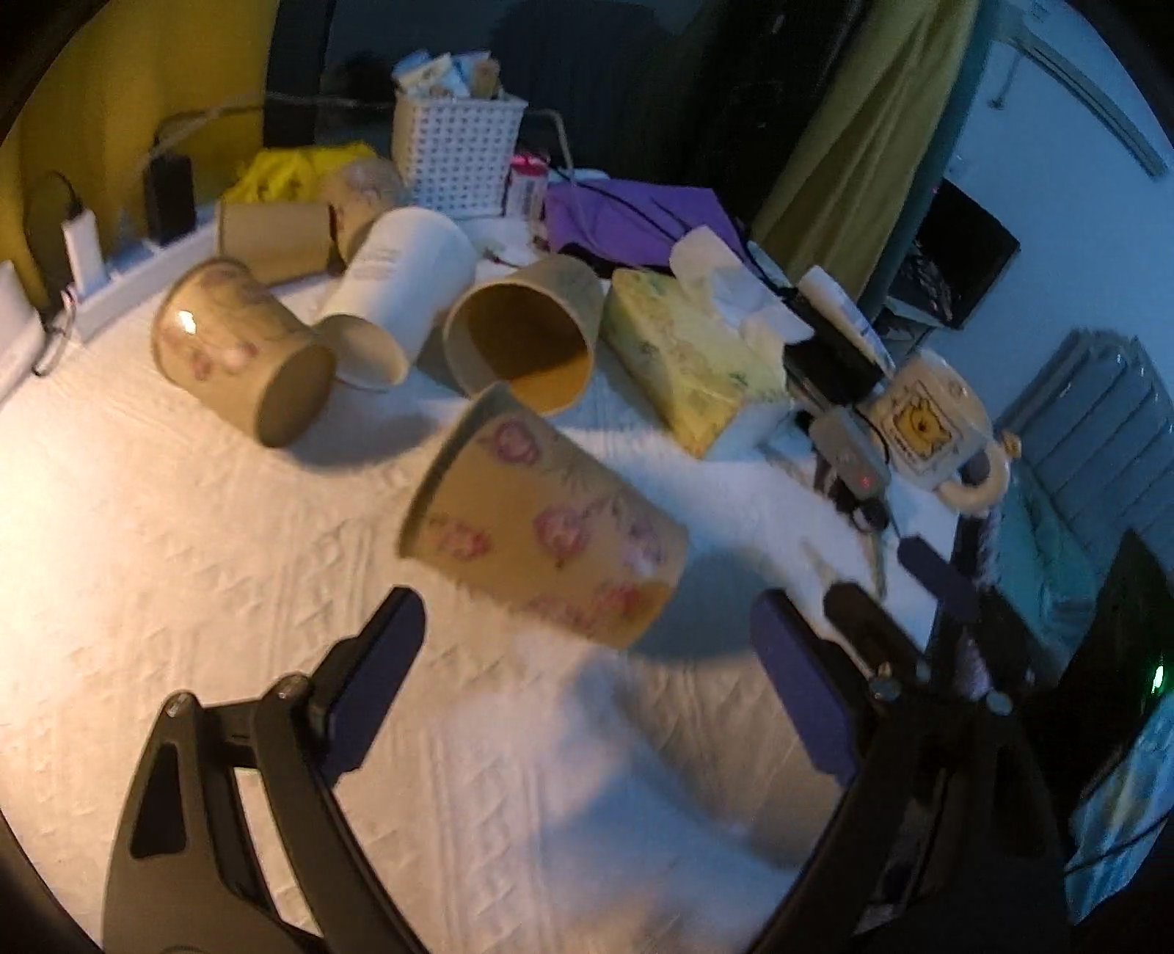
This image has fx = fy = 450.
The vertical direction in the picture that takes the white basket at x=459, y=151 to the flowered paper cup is down.
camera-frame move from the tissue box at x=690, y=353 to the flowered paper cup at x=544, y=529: 70 mm to the left, 82 mm down and 105 mm back
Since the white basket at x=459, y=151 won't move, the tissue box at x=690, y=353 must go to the left in the image to meet it.
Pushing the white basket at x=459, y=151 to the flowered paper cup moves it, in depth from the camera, closer
